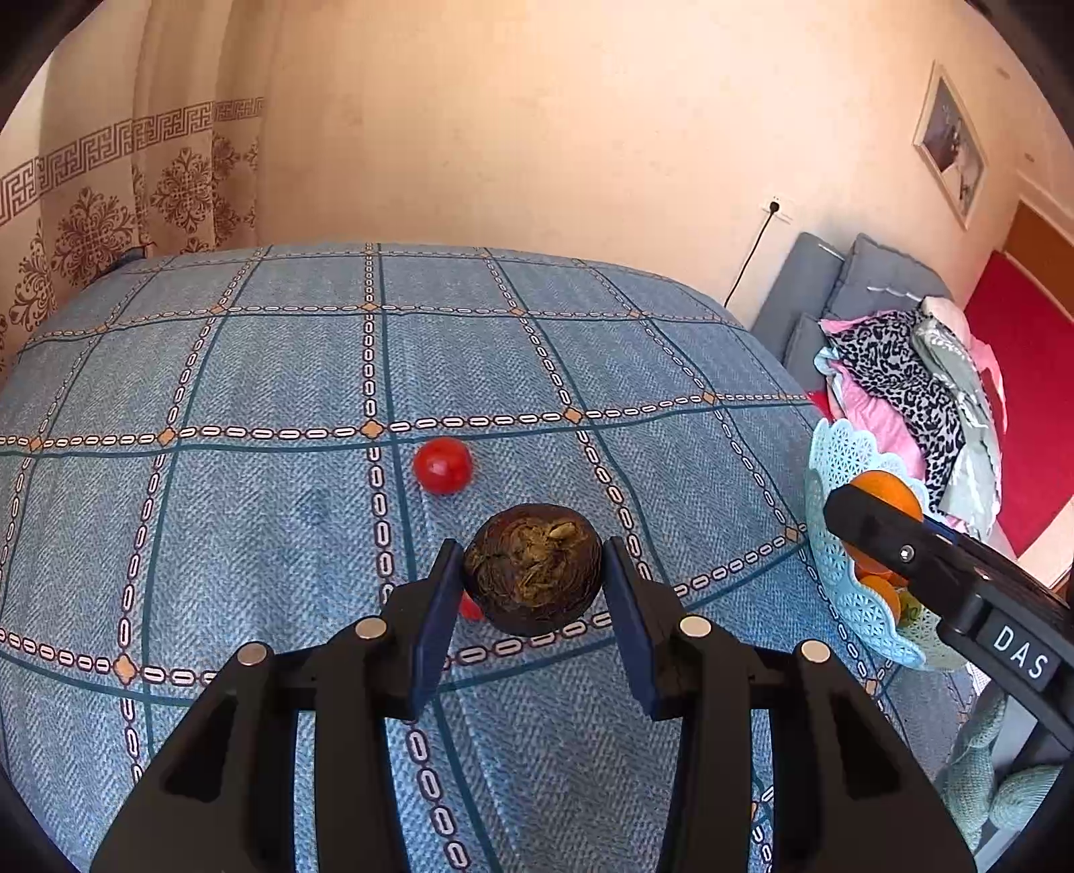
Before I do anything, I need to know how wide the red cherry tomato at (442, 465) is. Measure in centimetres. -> 3.0 centimetres
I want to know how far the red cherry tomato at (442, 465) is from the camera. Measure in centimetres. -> 19.1 centimetres
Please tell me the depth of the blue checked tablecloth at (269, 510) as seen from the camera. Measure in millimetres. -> 164 millimetres
